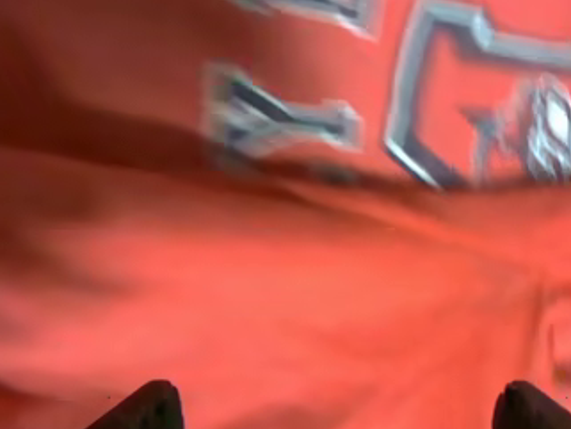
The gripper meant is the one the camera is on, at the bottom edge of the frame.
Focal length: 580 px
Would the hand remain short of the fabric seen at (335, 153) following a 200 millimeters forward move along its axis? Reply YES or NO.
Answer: NO
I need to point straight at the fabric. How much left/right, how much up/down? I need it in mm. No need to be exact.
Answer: 2 millimeters left, 9 millimeters up
